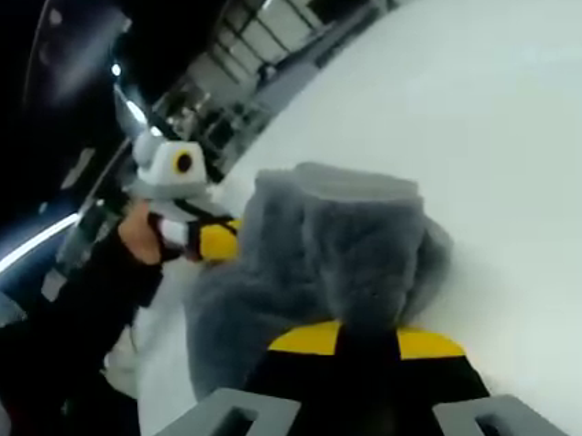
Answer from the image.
Could you estimate how far the point at (356, 70) is from the camera (cm)? No need to be exact.

50

Is the point at (374, 220) out past 5.8 centimetres from the camera? Yes or no?

yes

Estimate the camera's range to the point at (229, 76). Measure in cm. No need to be exact.

574

Length of the straight line joining the point at (424, 320) and the point at (269, 252) (cm)? No need to be exact.

8

At what distance from the camera does the point at (424, 320) appear (cm)? No need to be exact.

12

